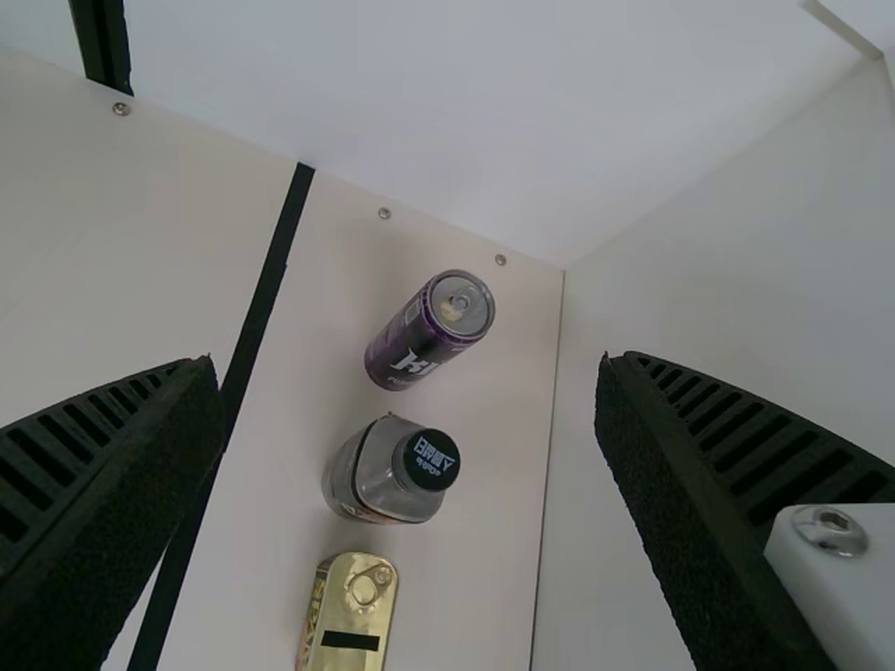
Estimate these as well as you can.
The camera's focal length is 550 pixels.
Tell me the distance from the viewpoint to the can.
About 402 mm from the camera.
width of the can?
It measures about 53 mm.
